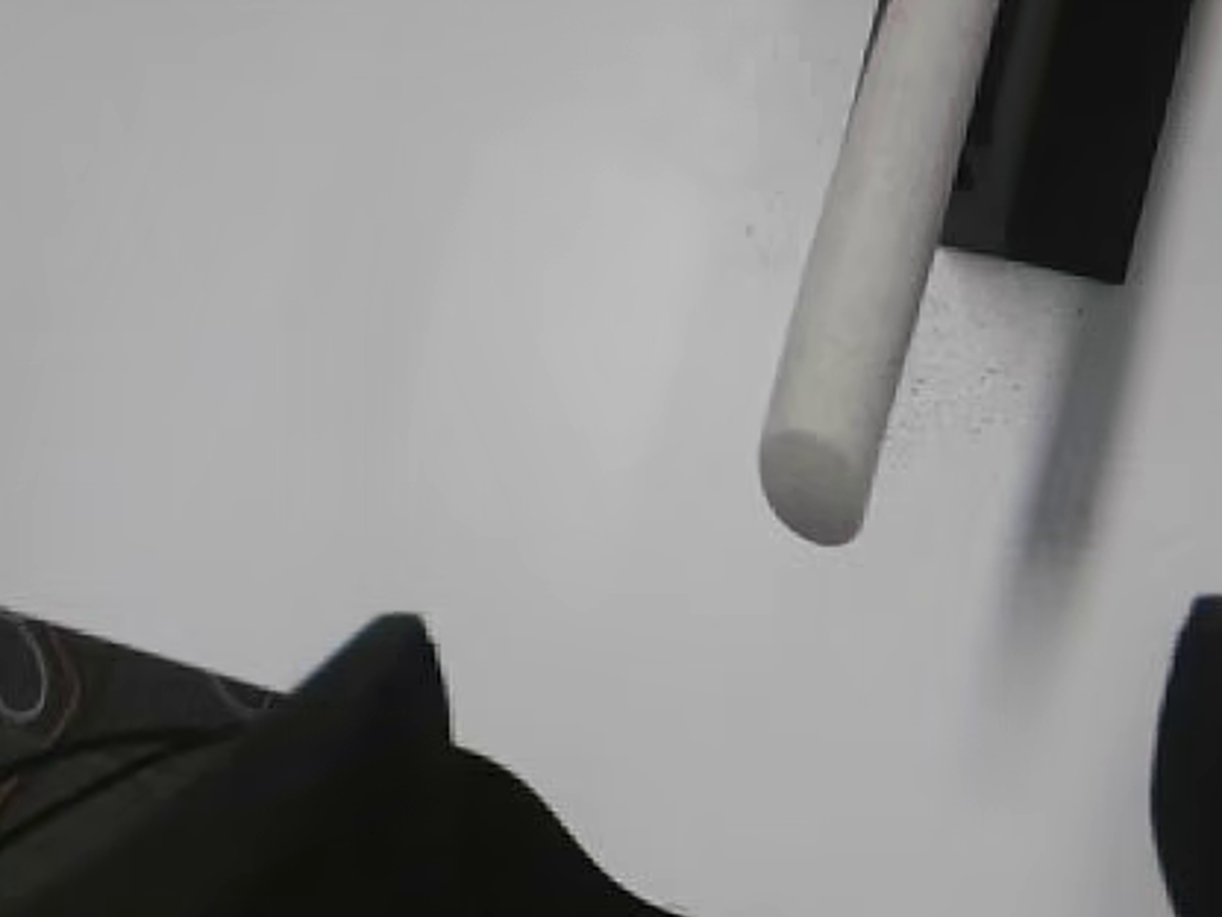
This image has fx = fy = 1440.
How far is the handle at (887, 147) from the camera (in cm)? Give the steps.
Real size ≈ 1.9 cm
Edge pixels: (846, 136), (957, 166)
Size in pixels = √((957 - 846)² + (166 - 136)²) = 115 px
Depth = focal length · real size / size in pixels = 1440 · 1.9 / 115 = 23.8 cm
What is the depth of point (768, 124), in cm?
38.1
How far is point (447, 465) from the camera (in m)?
0.389
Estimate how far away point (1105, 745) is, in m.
0.357
